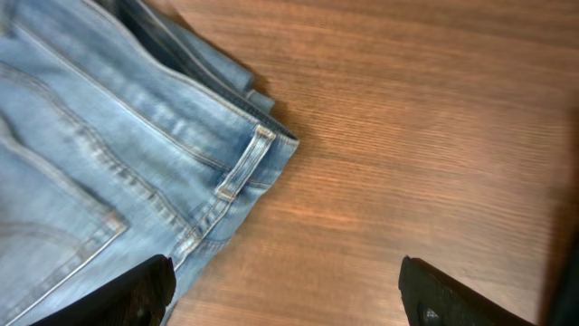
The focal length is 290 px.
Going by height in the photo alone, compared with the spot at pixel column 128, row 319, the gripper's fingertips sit higher.
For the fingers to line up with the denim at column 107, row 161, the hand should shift 126 mm to the left.
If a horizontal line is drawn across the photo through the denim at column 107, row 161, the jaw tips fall below it.
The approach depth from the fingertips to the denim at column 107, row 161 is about 112 mm.
